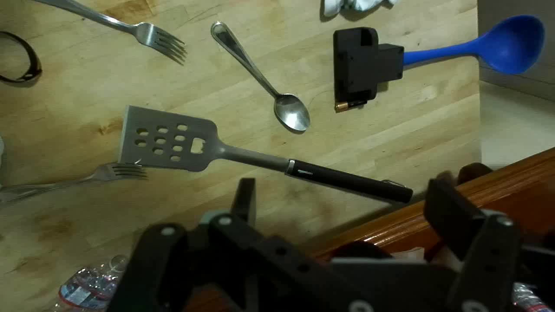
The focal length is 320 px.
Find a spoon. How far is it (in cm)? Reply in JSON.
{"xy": [292, 112], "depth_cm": 46.8}
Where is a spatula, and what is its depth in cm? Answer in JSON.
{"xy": [347, 179], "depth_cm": 54.2}
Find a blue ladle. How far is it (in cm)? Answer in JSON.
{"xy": [511, 45], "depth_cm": 46.5}
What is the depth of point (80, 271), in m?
0.532
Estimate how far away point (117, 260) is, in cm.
53.5
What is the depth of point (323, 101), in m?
0.491
